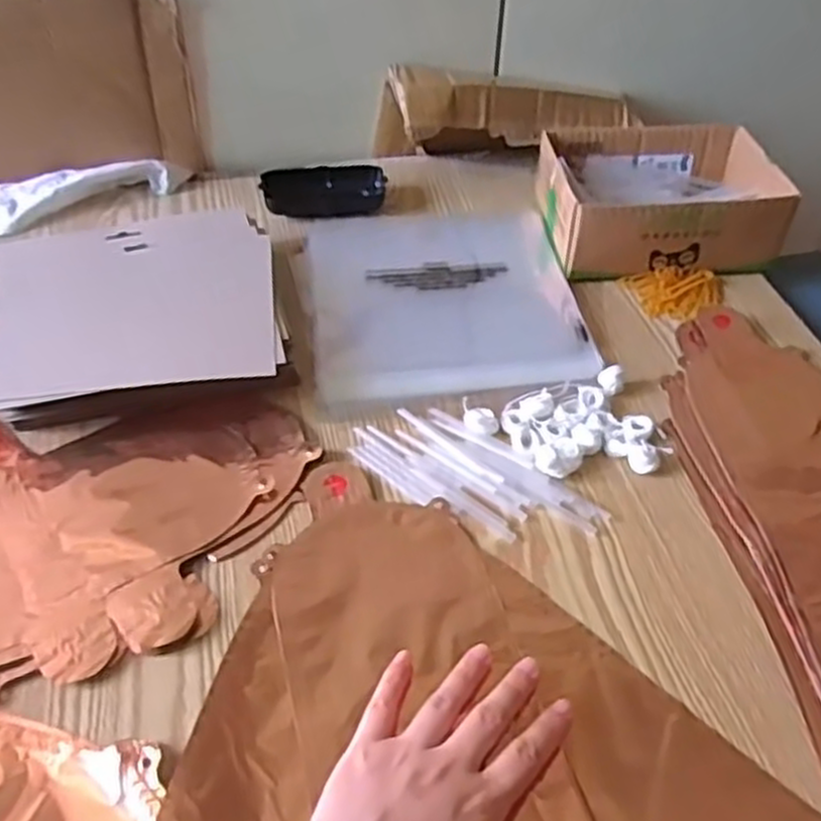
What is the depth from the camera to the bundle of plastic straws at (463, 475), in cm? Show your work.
Edges: (370, 425), (589, 533)
Physical size parallel to the image plane ≈ 15.5 cm
Size in the image = √((589 - 370)² + (533 - 425)²) = 244 px
Focal length ≈ 800 px
Depth = focal length · physical size / size in the image = 800 · 15.5 / 244 = 50.8 cm
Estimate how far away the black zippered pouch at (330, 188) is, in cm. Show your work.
Edges: (259, 189), (387, 182)
Physical size parallel to the image plane ≈ 11.4 cm
Size in the image = √((387 - 259)² + (189 - 182)²) = 128 px
Depth = focal length · physical size / size in the image = 800 · 11.4 / 128 = 71.2 cm
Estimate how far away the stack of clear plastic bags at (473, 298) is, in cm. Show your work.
Edges: (312, 326), (574, 295)
Physical size parallel to the image plane ≈ 21.0 cm
Size in the image = √((574 - 312)² + (326 - 295)²) = 264 px
Depth = focal length · physical size / size in the image = 800 · 21.0 / 264 = 63.6 cm
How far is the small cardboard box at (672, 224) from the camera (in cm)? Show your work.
Edges: (540, 206), (800, 193)
Physical size parallel to the image plane ≈ 22.1 cm
Size in the image = √((800 - 540)² + (206 - 193)²) = 260 px
Depth = focal length · physical size / size in the image = 800 · 22.1 / 260 = 68.0 cm
